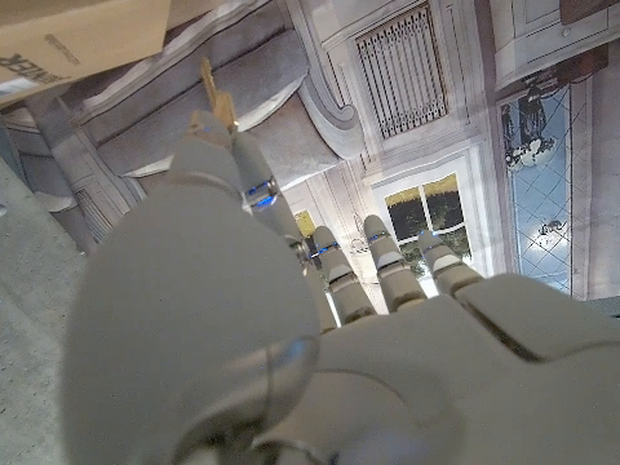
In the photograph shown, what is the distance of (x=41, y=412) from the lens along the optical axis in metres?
0.777

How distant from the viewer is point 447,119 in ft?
1.975

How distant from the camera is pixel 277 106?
2.049 feet

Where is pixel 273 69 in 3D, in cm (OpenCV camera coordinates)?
(-7.3, -30.4, 59.6)

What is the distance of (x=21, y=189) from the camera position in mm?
824

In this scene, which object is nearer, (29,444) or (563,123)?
(563,123)

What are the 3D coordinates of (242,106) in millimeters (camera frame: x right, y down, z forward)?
(-145, -249, 636)

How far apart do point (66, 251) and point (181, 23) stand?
73.2 centimetres

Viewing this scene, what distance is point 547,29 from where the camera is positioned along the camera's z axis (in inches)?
20.28

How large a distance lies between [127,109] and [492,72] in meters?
0.804

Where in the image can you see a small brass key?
(212, 89)

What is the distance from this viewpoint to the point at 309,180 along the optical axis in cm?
69.7

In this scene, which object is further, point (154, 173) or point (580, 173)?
point (154, 173)

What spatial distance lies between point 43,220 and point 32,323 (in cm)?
26.8

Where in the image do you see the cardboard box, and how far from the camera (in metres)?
[17,47], 0.146 metres

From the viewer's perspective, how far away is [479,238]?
716 millimetres

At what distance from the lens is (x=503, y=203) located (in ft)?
2.198

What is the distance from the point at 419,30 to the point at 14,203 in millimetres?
1080

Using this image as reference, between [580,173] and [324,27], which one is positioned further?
[580,173]
